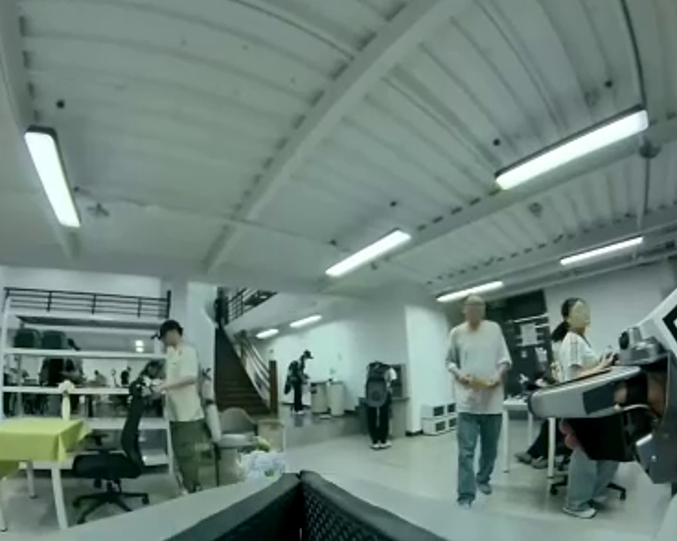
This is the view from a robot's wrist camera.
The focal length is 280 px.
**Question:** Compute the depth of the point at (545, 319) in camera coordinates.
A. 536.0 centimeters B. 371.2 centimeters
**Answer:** A

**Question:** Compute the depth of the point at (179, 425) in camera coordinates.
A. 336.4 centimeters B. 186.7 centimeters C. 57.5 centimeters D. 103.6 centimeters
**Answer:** B

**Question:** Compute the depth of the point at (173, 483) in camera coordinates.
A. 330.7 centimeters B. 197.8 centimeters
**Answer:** B

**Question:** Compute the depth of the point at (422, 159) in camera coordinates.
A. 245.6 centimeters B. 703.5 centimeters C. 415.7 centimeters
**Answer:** A

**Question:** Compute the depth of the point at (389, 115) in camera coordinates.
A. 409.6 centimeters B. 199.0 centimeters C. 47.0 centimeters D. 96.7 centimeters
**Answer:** B

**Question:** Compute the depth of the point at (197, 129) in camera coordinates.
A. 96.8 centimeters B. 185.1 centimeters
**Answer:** B

